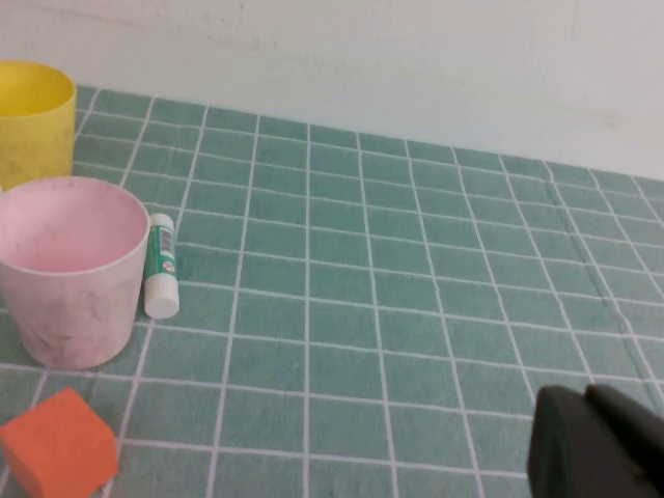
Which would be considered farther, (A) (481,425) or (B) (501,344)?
(B) (501,344)

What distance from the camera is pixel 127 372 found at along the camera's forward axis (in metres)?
0.365

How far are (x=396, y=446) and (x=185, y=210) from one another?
0.247 meters

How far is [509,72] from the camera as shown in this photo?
1.996ft

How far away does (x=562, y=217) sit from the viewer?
1.958ft

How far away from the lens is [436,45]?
589mm

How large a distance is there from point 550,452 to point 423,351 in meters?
0.328

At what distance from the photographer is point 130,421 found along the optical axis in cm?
34.2

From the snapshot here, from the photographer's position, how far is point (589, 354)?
1.508 ft

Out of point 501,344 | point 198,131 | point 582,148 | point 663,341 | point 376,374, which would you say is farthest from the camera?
point 582,148

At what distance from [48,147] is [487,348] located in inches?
12.83

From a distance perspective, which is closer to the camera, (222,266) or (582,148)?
(222,266)

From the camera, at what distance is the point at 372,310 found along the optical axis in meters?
0.448

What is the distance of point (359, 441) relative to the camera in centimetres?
36.2

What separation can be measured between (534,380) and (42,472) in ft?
1.007

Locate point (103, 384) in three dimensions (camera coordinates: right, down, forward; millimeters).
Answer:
(-125, 71, 356)

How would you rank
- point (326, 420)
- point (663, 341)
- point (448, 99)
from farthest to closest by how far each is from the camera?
point (448, 99) > point (663, 341) > point (326, 420)

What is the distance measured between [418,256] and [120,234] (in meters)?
0.243

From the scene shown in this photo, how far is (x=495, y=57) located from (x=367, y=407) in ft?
1.248

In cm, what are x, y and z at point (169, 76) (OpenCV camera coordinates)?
(-14.8, -17.5, 60.5)

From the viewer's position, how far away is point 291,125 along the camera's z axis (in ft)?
2.055

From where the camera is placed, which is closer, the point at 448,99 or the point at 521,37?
the point at 521,37

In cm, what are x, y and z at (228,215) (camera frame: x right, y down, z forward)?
(-7.6, -3.4, 49.8)
